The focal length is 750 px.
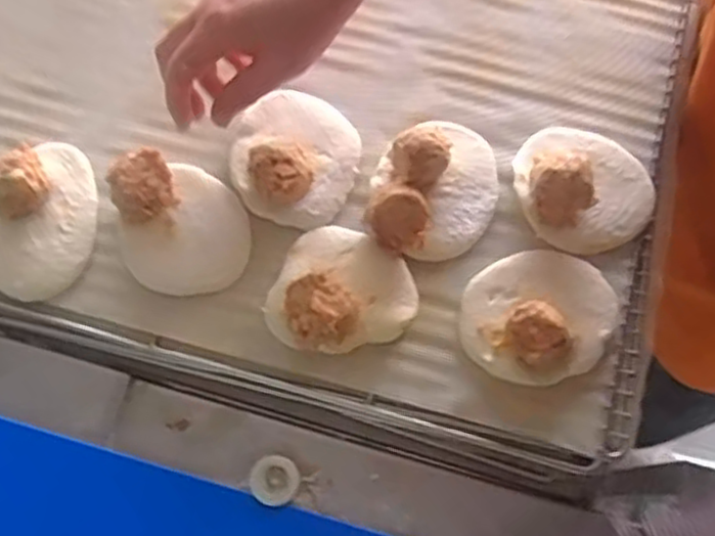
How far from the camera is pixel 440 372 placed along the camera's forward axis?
49.0 cm

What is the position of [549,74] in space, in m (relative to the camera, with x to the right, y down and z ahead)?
(0.142, -0.143, 0.553)

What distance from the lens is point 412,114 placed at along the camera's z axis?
547 millimetres

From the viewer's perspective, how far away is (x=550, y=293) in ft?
1.627

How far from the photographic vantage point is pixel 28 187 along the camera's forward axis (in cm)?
50.7

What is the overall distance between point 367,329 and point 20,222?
25.0cm

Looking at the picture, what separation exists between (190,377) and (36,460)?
119mm

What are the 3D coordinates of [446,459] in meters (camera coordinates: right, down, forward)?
(0.058, 0.124, 0.484)

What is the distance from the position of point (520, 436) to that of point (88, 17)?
0.453 meters

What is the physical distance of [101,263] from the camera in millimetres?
515

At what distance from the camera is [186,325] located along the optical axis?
0.501 metres

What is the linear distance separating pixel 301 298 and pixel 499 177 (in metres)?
0.166

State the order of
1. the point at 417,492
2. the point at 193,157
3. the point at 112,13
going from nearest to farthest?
the point at 417,492 → the point at 193,157 → the point at 112,13

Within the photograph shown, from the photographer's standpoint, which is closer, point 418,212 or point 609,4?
point 418,212

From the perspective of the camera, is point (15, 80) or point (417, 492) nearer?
point (417, 492)

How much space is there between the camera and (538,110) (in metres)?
0.543

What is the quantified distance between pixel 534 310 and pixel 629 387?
0.303ft

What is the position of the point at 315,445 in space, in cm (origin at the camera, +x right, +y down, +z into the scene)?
(-2.7, 11.6, 49.0)

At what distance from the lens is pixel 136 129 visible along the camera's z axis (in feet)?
1.818

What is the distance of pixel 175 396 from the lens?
19.86 inches

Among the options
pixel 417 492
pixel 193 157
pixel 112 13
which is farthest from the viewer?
pixel 112 13

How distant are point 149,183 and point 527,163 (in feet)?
0.846

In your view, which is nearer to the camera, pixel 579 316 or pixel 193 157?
pixel 579 316
